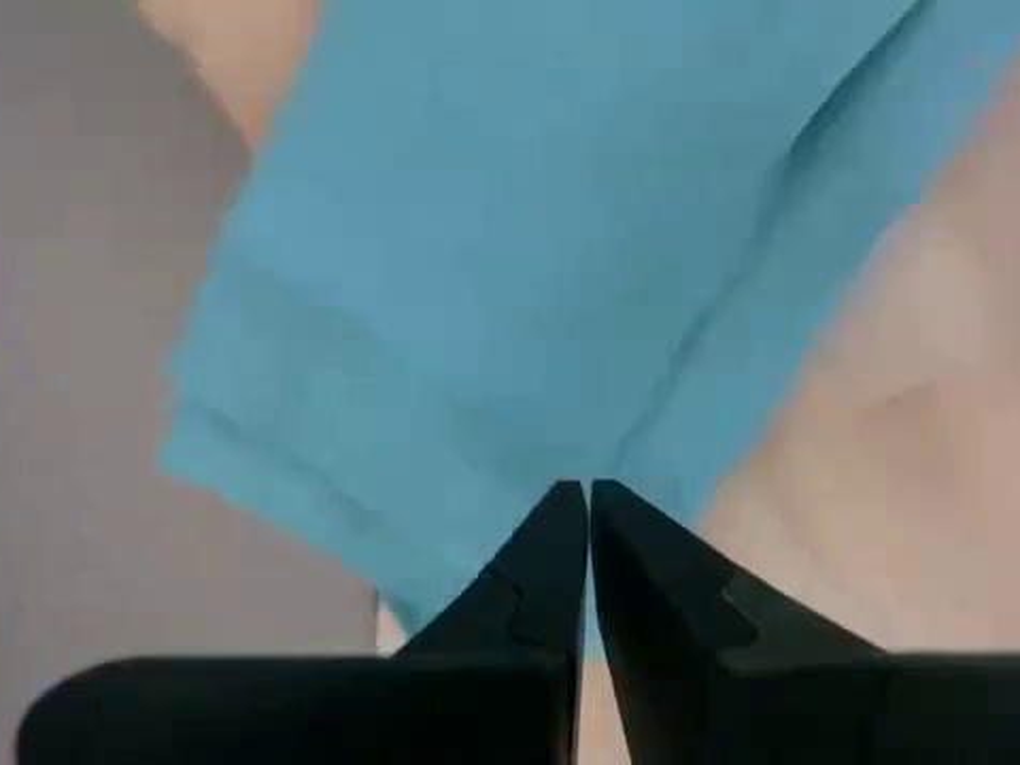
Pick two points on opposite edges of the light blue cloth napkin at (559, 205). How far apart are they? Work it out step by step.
True span ≈ 13.3 cm
Opposite edges: (313, 44), (798, 362)
Apparent span = sqrt((798 - 313)^2 + (362 - 44)^2) = 580 px
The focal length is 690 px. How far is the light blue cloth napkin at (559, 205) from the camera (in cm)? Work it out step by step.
Distance from the camera = focal length * true span / apparent span = 690 * 13.3 / 580 = 15.8 cm
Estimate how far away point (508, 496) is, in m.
0.17
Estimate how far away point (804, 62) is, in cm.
13.9
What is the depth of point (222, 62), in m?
0.17
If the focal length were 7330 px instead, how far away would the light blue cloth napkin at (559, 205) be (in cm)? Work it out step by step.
Distance from the camera = focal length * true span / apparent span = 7330 * 13.3 / 580 = 168.1 cm
